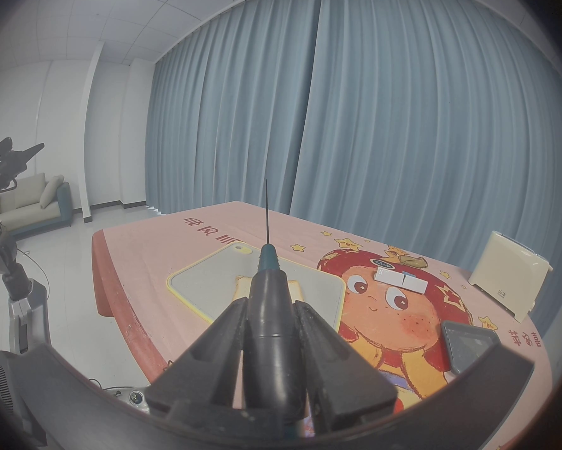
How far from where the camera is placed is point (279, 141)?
1.096m

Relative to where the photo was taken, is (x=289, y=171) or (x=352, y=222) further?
(x=289, y=171)

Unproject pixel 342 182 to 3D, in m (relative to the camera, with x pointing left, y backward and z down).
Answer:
(-0.400, -1.017, -0.272)

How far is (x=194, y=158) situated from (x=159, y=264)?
1.768 meters

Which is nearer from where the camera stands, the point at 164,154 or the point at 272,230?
the point at 272,230

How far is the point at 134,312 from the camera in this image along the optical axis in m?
0.150

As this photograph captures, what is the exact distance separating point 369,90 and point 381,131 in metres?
0.284

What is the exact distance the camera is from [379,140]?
0.816 metres

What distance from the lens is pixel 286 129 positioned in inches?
41.06

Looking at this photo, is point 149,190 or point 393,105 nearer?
point 393,105

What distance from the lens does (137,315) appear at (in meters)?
0.148

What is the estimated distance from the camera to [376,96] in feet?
2.377

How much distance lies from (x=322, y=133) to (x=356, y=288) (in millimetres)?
1003

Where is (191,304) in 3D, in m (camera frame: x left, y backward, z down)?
(0.120, -0.192, 0.109)

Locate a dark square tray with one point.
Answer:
(469, 344)

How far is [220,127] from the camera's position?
136.3cm

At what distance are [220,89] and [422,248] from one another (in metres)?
2.126

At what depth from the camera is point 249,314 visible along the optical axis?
3.19 inches
